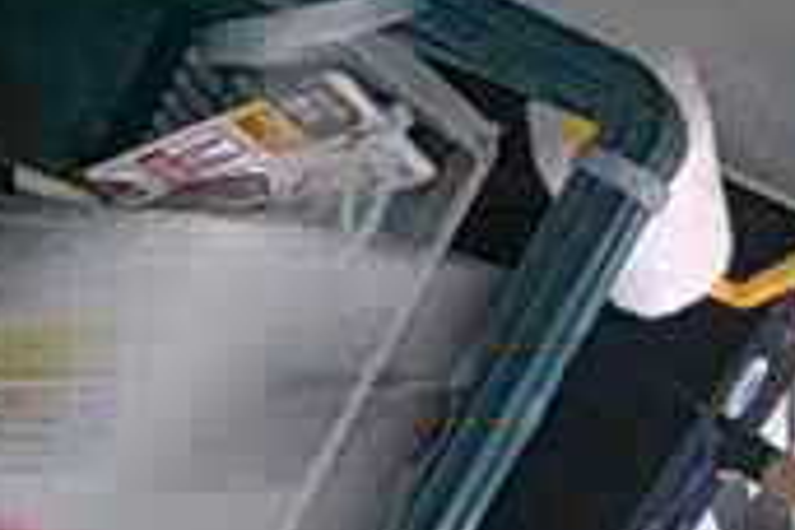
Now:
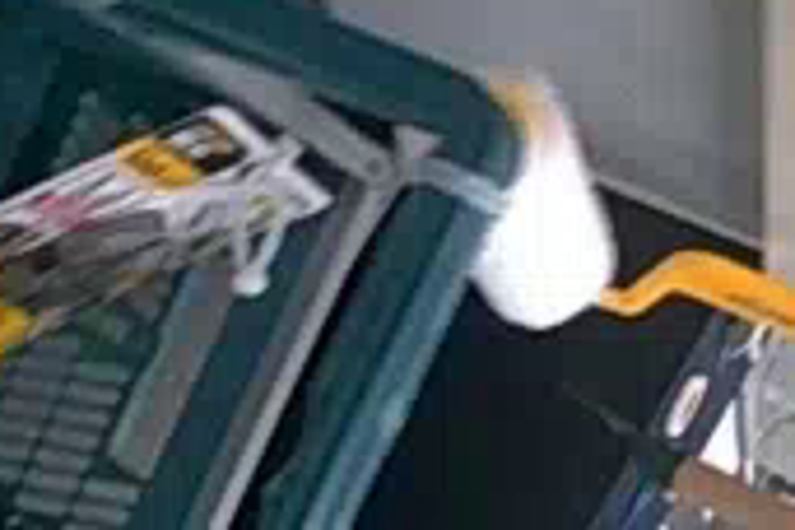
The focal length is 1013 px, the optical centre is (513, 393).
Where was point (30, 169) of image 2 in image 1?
[130, 122]
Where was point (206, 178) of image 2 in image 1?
[316, 144]
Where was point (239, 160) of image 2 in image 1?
[351, 127]
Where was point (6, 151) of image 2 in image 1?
[106, 102]
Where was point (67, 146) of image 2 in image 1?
[168, 101]
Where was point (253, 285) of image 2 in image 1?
[352, 254]
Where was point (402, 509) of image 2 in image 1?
hidden
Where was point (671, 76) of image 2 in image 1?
[792, 57]
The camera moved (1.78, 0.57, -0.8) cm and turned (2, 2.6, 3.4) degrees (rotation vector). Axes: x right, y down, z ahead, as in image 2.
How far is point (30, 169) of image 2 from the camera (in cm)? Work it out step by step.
In image 1: (130, 122)
Lens distortion: small
Without the rotation = (130, 122) rotated by (-2, -2.6, -3.4) degrees = (65, 180)
Parallax in x = 65 - 30 = 35 px
Pixels from centre = 65 - 513 = -448 px
Depth = (focal length * move right - pixels from centre * move ahead) / parallax = (1013 * 1.78 - (-448) * (-0.8)) / 35 = (1803.14 - 358.4) / 35 = 1444.74 / 35 = 41.3 cm
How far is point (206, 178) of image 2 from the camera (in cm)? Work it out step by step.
In image 1: (316, 144)
Lens distortion: small
Without the rotation = (316, 144) rotated by (-2, -2.6, -3.4) degrees = (256, 192)
Parallax in x = 256 - 206 = 50 px
Pixels from centre = 256 - 513 = -257 px
Depth = (focal length * move right - pixels from centre * move ahead) / parallax = (1013 * 1.78 - (-257) * (-0.8)) / 50 = (1803.14 - 205.6) / 50 = 1597.54 / 50 = 32.0 cm
